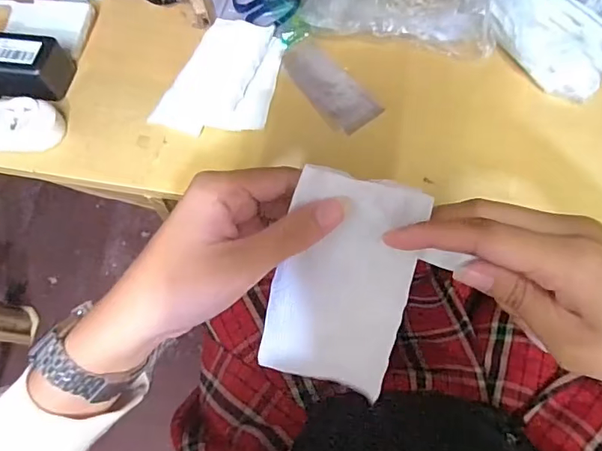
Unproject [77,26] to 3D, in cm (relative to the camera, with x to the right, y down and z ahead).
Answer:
(-26.6, -23.8, 56.3)

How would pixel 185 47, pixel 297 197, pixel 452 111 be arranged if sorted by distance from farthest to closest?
pixel 185 47, pixel 452 111, pixel 297 197

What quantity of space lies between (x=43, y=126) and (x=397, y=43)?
0.39 meters

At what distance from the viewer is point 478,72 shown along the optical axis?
1.678 ft

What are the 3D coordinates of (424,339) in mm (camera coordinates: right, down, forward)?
(138, 127, 535)

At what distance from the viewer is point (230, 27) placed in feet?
1.72

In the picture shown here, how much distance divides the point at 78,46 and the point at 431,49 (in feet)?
1.34

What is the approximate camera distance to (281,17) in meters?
0.55

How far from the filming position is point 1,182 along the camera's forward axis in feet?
3.51

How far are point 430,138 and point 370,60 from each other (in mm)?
118

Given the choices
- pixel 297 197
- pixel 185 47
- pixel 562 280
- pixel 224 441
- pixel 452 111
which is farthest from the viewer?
pixel 185 47

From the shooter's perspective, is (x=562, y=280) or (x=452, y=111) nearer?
(x=562, y=280)

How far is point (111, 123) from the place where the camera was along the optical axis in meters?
0.52

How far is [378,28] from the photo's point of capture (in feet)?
1.67

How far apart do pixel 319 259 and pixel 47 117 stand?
1.294ft

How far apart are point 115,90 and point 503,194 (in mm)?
430

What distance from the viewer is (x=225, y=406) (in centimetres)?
48.0

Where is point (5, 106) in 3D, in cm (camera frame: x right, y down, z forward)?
(-30.7, -12.5, 49.7)

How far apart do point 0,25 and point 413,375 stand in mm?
622

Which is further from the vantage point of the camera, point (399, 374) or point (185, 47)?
point (185, 47)

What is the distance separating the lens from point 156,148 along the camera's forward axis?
1.653ft

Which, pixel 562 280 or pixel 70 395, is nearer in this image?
pixel 562 280

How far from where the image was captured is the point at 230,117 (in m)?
0.50
